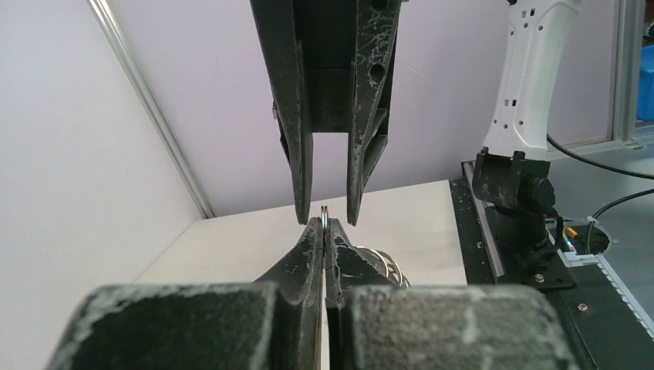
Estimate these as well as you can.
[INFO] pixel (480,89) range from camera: 69.0 cm.
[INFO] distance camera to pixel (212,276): 66.5 cm.
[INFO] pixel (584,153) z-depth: 66.1 cm.
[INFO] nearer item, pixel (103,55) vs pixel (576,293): Pixel (576,293).
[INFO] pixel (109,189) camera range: 72.5 cm.
